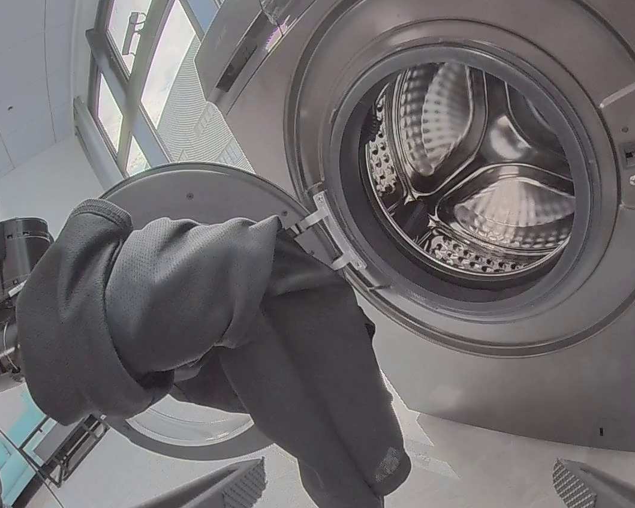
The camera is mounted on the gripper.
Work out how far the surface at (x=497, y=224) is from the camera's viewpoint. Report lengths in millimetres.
572mm, roughly.
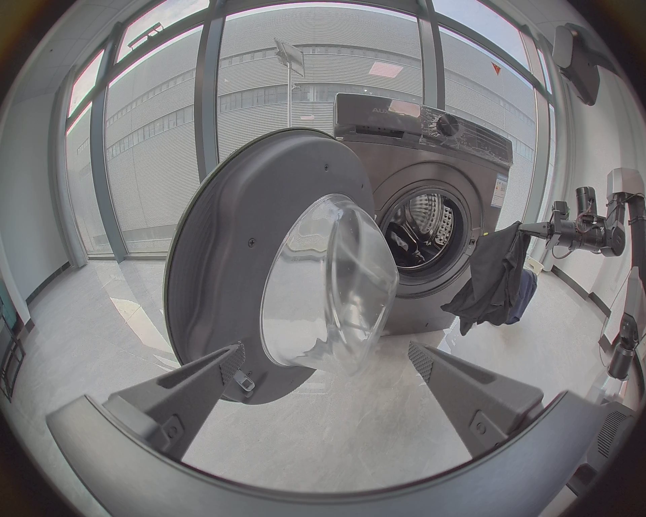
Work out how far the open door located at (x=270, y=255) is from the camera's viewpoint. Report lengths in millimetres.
163mm, roughly.
